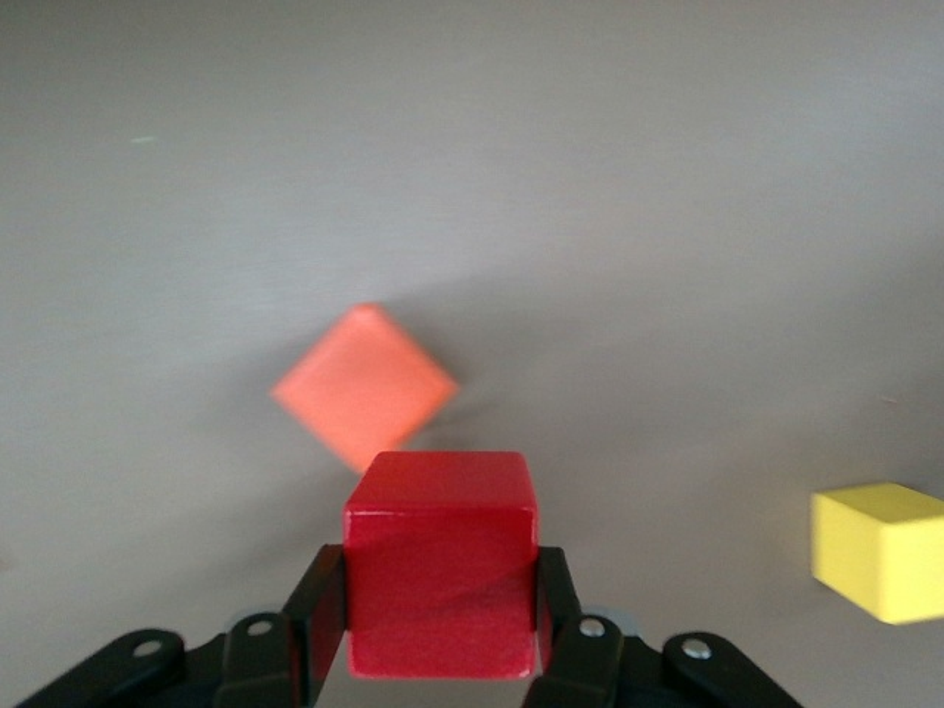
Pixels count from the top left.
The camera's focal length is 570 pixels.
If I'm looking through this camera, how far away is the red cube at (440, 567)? About 150 mm from the camera.
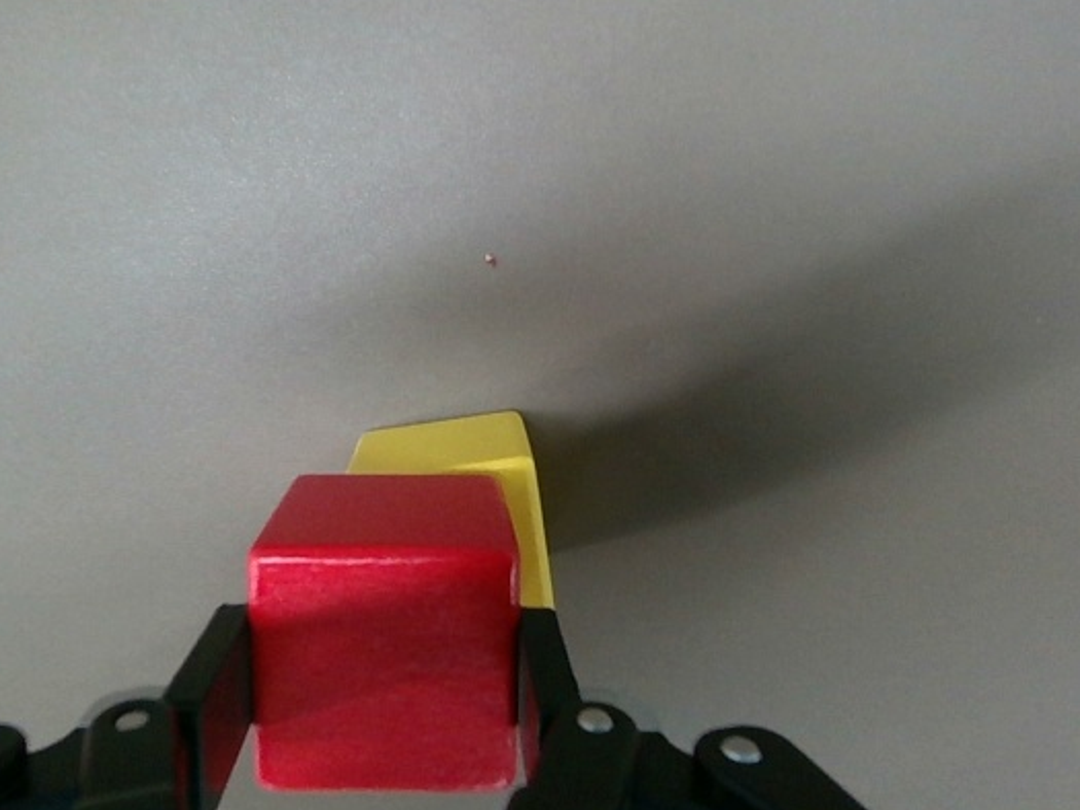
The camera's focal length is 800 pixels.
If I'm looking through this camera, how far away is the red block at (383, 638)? About 149 mm from the camera.
